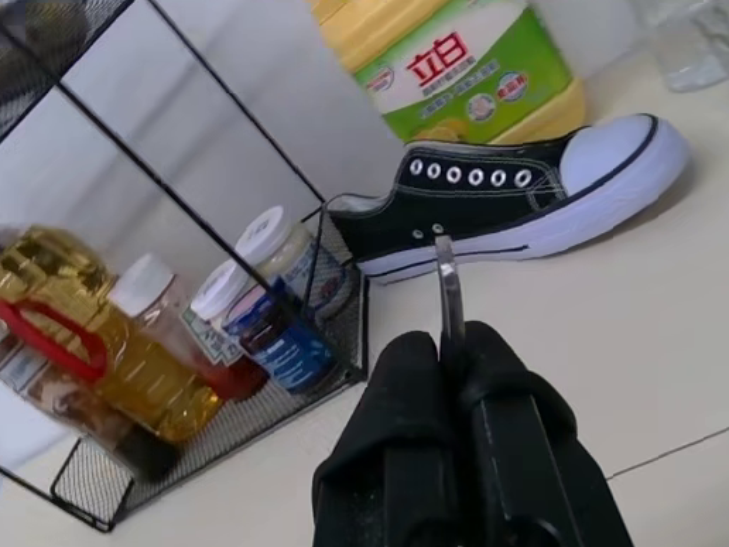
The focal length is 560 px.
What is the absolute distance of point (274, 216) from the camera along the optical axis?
1.505ft

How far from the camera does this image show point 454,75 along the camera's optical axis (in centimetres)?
41.2

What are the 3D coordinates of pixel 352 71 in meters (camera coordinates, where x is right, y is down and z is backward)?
(-0.008, -0.151, -0.424)

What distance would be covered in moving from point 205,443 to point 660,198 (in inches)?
15.64

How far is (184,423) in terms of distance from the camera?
498mm

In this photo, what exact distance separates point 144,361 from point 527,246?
32.8 cm

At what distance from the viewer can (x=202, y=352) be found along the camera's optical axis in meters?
0.47

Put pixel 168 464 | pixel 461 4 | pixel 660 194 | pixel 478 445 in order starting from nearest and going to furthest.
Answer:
1. pixel 478 445
2. pixel 660 194
3. pixel 461 4
4. pixel 168 464

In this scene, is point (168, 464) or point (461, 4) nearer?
point (461, 4)

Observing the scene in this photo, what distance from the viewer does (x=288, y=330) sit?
39.4 centimetres

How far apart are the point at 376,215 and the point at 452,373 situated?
0.36 metres

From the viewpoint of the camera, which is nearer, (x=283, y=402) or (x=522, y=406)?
(x=522, y=406)

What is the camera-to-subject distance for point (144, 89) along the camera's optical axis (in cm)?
51.3

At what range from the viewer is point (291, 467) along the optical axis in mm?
376

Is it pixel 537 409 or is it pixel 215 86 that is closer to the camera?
pixel 537 409

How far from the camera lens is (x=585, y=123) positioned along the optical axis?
17.71 inches

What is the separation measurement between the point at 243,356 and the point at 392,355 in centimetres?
41.0

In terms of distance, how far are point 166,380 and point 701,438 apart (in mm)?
412

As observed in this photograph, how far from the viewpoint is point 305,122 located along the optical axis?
51.1 cm

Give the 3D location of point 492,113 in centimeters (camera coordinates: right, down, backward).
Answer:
(9.8, -12.1, -42.5)

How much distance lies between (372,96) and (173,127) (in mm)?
205

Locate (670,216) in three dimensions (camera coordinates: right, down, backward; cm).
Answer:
(17.3, -3.2, -30.9)

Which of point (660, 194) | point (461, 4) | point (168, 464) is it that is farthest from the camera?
point (168, 464)
